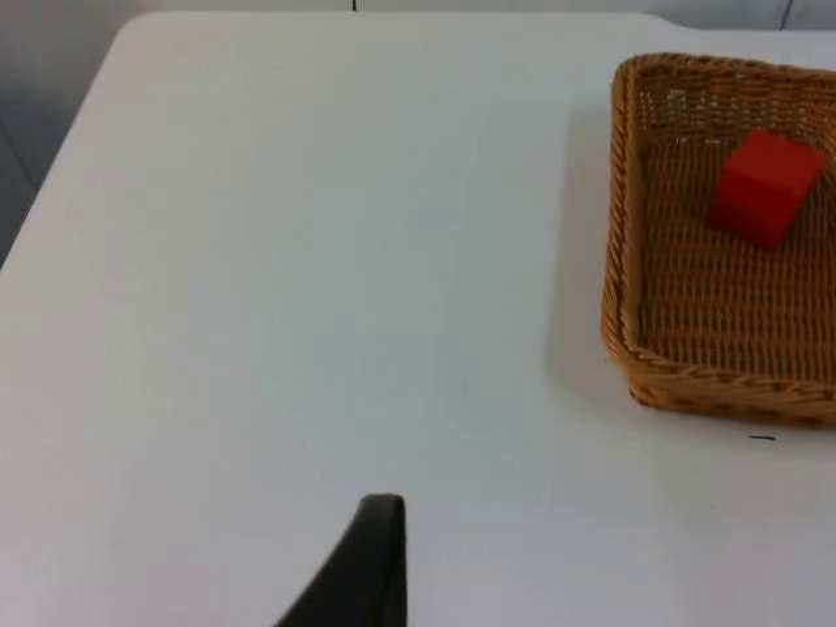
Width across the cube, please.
About 5 cm

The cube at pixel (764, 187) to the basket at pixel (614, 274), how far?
About 12 cm

